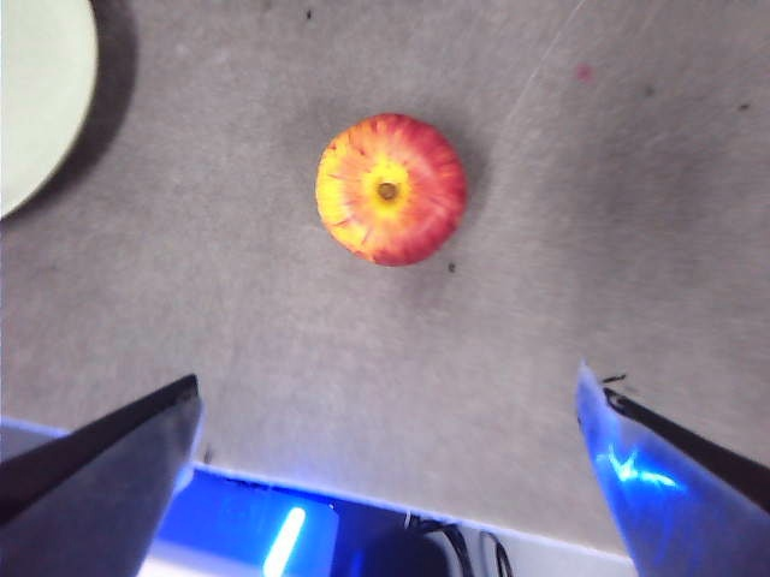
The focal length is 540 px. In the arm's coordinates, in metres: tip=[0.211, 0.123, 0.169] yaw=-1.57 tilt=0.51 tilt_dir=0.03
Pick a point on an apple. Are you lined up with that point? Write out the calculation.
Apple: at (391, 177)
Going straight down, the gripper lands at: (395, 376)
Offset right in the image ≈ -0.003 m
Offset up in the image ≈ 0.090 m
Image right, in the arm's axes = (cos(yaw), sin(yaw)) = (cos(-1.57), sin(-1.57)) = (0.001, -1.000)
Image up, in the arm's axes = (-sin(yaw), cos(yaw)) = (1.000, 0.001)
Move = offset right × image right + offset up × image up = -0.003 × (0.001, -1.000) + 0.090 × (1.000, 0.001) = (0.090, 0.003) m
New position = tip + move = (0.211, 0.123) + (0.090, 0.003) = (0.301, 0.126) m
Distance to move = √(0.090² + 0.003²) = 0.090 m
Lined up (within 0.02 m)? 0.090 ≥ 0.02, so no
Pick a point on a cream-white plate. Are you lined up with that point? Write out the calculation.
Cream-white plate: at (49, 35)
Going straight down, the gripper lands at: (395, 376)
Offset right in the image ≈ -0.200 m
Offset up in the image ≈ 0.189 m
Image right, in the arm's axes = (cos(yaw), sin(yaw)) = (cos(-1.57), sin(-1.57)) = (0.001, -1.000)
Image up, in the arm's axes = (-sin(yaw), cos(yaw)) = (1.000, 0.001)
Move = offset right × image right + offset up × image up = -0.200 × (0.001, -1.000) + 0.189 × (1.000, 0.001) = (0.189, 0.200) m
New position = tip + move = (0.211, 0.123) + (0.189, 0.200) = (0.400, 0.323) m
Distance to move = √(0.189² + 0.200²) = 0.275 m
Lined up (within 0.02 m)? 0.275 ≥ 0.02, so no
